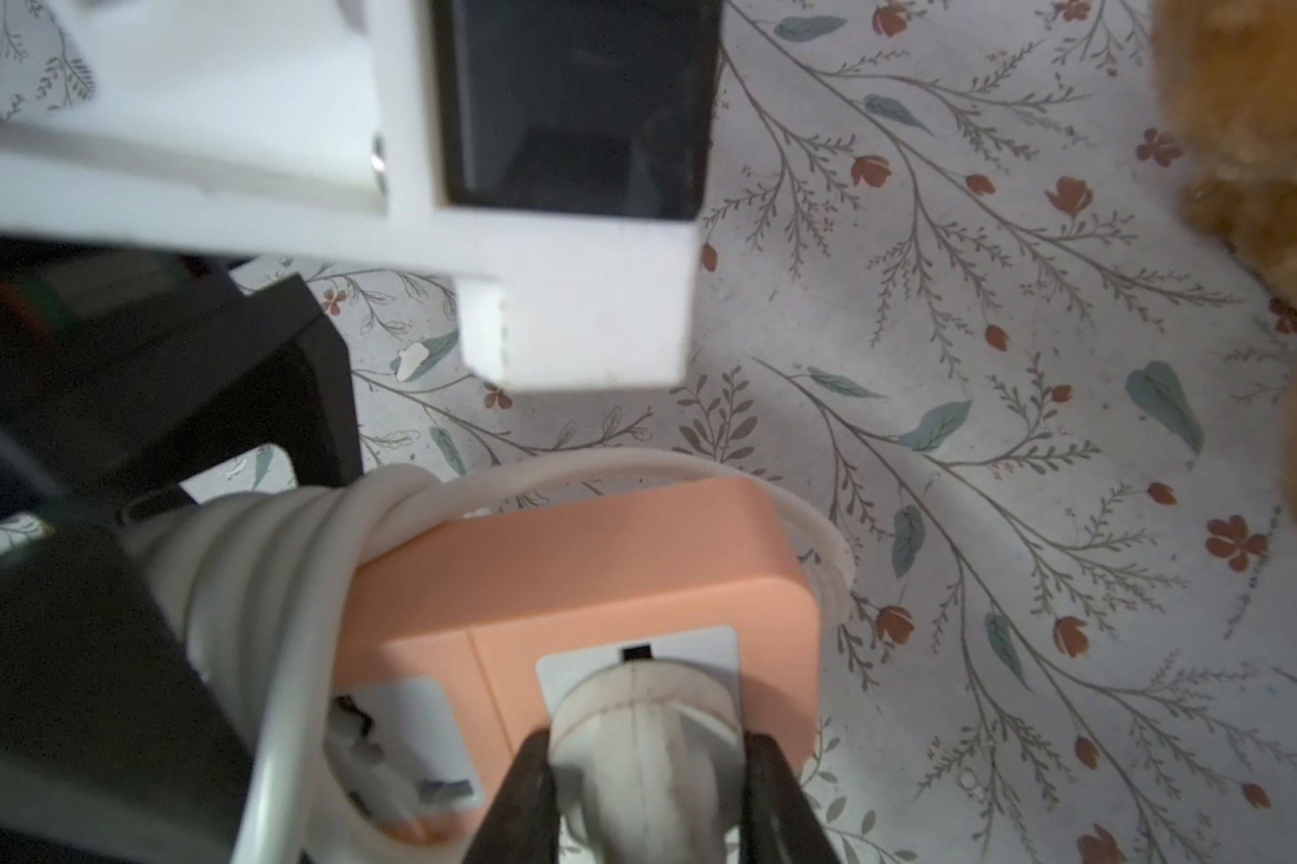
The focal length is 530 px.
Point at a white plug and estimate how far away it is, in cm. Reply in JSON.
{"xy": [648, 741], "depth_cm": 7.4}
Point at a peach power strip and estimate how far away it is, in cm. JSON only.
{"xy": [526, 599], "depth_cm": 8.4}
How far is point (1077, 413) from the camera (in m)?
0.186
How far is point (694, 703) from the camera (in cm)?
7.9
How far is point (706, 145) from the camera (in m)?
0.061
